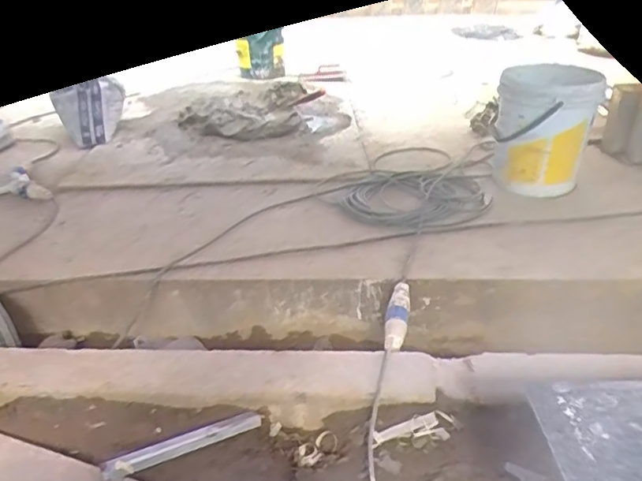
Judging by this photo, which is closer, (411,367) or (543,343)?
(411,367)

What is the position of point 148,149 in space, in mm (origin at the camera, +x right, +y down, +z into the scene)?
(-774, -409, 2464)

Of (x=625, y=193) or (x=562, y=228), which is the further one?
(x=625, y=193)

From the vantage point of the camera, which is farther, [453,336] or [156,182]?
[156,182]

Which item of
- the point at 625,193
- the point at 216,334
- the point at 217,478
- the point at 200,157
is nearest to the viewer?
the point at 217,478

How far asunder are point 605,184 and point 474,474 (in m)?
1.35

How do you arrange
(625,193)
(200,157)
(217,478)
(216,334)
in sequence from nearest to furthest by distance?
1. (217,478)
2. (216,334)
3. (625,193)
4. (200,157)

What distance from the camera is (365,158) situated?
207.8 centimetres

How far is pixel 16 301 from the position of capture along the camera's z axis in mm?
1492

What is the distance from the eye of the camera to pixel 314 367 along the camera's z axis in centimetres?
105.8

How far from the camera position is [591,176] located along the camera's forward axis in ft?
6.36

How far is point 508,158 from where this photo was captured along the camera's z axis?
1699 millimetres

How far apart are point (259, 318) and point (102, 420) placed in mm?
523

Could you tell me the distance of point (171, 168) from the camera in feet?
7.06

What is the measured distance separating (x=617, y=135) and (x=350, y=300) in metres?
1.34

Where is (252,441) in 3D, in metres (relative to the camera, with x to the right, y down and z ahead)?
(-0.124, 0.366, 1.001)

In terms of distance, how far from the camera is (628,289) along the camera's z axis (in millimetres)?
1303

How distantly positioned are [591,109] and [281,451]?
1.32 metres

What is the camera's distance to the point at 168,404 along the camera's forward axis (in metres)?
1.03

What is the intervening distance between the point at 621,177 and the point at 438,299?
995 mm

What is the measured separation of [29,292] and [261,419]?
822 mm

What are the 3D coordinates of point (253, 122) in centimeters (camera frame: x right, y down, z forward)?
(-28.9, -50.5, 235.0)

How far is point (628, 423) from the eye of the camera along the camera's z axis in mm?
692
